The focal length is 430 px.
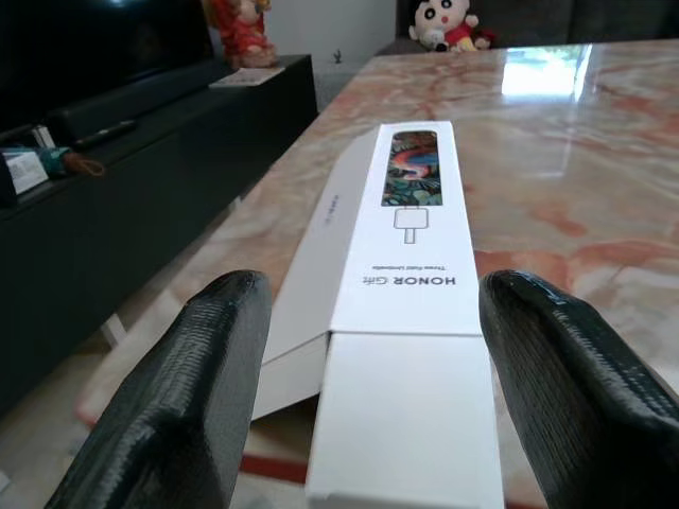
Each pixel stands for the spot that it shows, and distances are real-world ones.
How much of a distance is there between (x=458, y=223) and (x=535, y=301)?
15.8 cm

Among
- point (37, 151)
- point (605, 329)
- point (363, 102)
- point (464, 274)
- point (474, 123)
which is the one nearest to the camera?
point (605, 329)

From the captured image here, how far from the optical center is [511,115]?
1.610ft

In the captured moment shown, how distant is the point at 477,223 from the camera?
0.987 feet

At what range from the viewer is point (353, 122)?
0.530 m

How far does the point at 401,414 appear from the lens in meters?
0.145

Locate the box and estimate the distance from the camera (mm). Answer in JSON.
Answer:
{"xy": [408, 319], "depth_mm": 177}

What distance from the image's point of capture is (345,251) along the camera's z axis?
231 millimetres

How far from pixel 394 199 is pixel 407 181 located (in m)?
0.025

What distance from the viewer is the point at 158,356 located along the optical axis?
64 mm

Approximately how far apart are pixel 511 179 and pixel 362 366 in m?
0.251

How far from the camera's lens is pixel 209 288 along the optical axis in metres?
0.086

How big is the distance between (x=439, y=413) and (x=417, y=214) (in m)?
0.127

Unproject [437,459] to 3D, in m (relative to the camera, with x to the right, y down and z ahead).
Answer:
(0.029, 0.064, 0.132)

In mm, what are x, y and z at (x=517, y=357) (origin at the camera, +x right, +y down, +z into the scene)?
(33, 20, 83)

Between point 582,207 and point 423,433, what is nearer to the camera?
point 423,433

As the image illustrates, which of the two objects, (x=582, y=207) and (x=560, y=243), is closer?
(x=560, y=243)

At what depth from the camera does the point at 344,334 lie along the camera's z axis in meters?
0.176
